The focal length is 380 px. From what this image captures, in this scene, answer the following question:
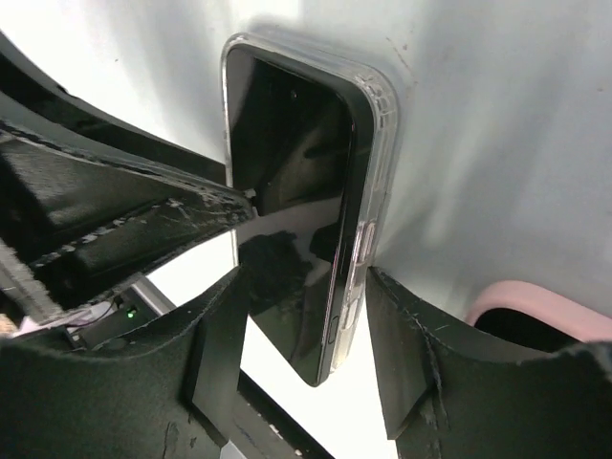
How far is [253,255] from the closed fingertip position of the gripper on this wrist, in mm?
37

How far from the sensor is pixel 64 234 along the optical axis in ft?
0.424

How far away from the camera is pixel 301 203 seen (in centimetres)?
13.1

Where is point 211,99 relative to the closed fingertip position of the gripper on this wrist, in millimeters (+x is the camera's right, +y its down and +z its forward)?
(-45, -79, 25)

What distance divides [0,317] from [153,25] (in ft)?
0.476

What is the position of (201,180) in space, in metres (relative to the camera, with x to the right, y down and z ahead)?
(-0.043, -0.020, 0.146)

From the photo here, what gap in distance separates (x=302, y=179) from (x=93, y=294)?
0.088 m

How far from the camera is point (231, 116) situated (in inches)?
5.71

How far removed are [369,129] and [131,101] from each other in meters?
0.189

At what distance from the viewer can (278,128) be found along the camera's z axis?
12.5cm

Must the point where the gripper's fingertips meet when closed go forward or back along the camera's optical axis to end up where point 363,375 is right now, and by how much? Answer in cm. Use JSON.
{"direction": "forward", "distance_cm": 3.7}

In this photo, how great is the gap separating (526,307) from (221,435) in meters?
0.089

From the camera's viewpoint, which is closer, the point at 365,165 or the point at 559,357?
the point at 559,357

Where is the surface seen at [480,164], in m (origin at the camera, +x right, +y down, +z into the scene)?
(0.047, -0.019, 0.104)

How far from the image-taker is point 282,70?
113 mm

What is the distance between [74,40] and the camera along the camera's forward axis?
0.251 metres

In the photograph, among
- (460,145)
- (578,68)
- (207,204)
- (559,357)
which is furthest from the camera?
(207,204)

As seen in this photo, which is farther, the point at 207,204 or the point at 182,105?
the point at 182,105

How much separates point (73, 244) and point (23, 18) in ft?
0.921

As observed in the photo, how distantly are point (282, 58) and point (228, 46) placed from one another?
30mm

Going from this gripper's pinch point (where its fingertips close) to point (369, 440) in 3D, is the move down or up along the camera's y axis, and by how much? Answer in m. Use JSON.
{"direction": "down", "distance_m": 0.101}

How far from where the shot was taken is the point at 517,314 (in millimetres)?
103

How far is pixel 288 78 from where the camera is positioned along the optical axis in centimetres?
11.3

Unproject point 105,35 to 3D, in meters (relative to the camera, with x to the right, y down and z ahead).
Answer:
(-0.120, -0.116, 0.218)

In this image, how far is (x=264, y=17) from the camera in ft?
0.438

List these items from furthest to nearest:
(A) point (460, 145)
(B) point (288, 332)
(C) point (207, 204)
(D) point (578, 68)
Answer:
(B) point (288, 332) → (C) point (207, 204) → (A) point (460, 145) → (D) point (578, 68)

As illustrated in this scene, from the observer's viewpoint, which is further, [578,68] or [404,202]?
[404,202]
